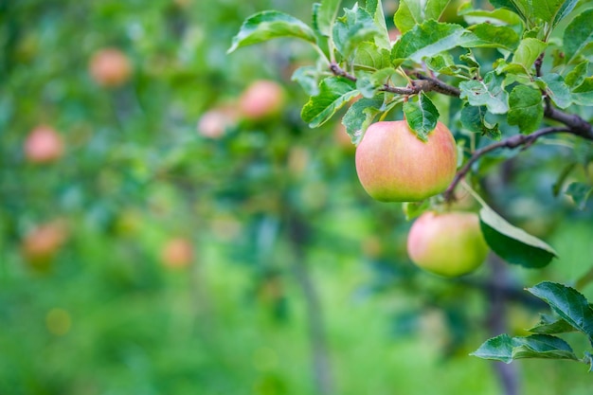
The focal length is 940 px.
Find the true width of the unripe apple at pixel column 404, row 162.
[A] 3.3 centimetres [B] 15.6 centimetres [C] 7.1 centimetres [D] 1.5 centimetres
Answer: C
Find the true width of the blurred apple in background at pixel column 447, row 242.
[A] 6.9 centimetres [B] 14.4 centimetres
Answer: A
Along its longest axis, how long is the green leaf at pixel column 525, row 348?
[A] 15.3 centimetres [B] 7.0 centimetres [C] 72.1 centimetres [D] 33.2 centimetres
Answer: B
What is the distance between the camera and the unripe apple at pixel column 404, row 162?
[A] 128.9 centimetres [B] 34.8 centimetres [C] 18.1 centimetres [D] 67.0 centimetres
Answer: D
